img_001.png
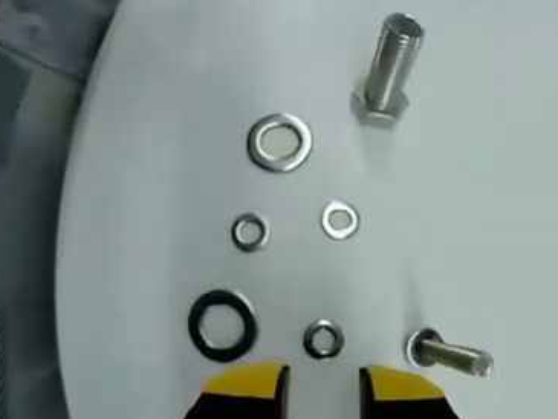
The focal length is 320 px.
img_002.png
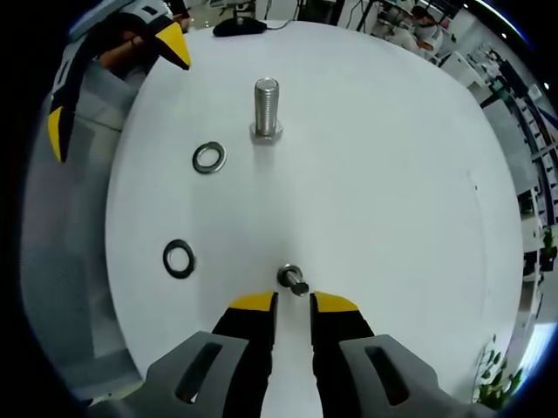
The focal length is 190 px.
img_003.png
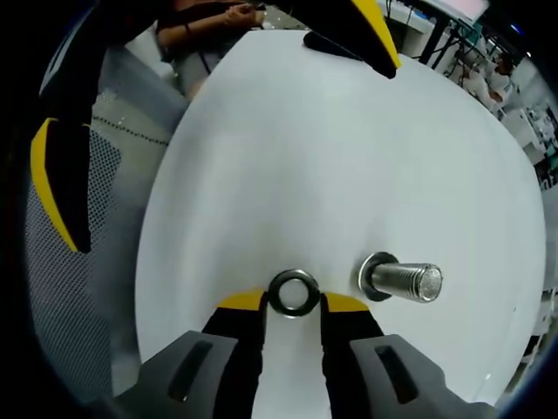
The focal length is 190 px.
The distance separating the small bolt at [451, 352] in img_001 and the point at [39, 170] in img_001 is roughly 25.5 centimeters.
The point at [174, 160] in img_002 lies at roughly 16.1 centimeters from the camera.
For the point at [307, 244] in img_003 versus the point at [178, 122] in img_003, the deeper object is the point at [178, 122] in img_003.
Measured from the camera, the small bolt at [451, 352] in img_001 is 10.1 centimeters away.
